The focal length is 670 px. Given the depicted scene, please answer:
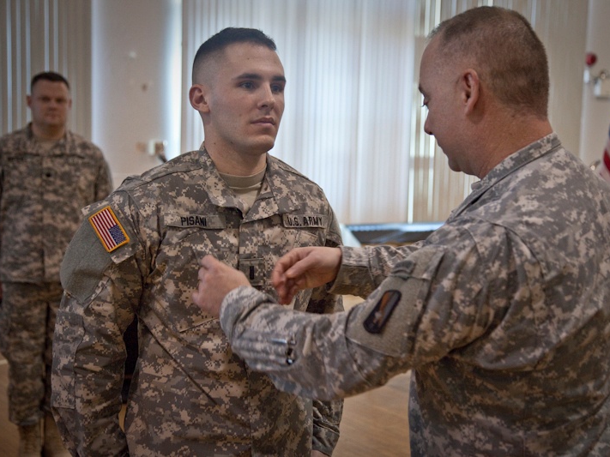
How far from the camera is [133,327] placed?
2866mm

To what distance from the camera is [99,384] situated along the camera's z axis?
1619 mm

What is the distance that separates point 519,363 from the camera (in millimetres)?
1089

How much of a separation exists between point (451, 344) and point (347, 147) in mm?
6801

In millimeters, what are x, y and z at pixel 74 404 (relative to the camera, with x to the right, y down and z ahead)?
(-543, 414, 1600)

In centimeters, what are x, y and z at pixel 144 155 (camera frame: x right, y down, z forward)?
(-159, -73, 674)

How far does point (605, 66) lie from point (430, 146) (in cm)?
319

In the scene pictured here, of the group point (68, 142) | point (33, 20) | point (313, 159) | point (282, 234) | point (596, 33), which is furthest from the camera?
point (596, 33)

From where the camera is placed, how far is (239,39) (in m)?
1.78

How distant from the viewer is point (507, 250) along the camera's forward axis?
41.6 inches

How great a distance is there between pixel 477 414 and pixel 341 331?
30cm

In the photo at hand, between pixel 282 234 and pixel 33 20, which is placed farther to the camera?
pixel 33 20

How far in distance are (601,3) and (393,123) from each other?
151 inches

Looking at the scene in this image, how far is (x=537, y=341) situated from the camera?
3.55ft

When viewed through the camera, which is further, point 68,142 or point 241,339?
point 68,142

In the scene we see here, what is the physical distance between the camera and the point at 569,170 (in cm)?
120

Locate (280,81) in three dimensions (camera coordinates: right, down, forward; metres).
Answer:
(-0.07, -0.39, 1.80)

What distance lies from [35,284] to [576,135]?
8.00 metres

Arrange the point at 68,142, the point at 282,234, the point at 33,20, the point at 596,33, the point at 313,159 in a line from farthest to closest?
1. the point at 596,33
2. the point at 313,159
3. the point at 33,20
4. the point at 68,142
5. the point at 282,234

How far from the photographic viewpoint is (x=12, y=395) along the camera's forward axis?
3361mm

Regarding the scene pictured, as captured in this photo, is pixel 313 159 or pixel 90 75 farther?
pixel 313 159

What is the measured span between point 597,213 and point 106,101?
19.7 feet

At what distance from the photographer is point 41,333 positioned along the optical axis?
3457 millimetres
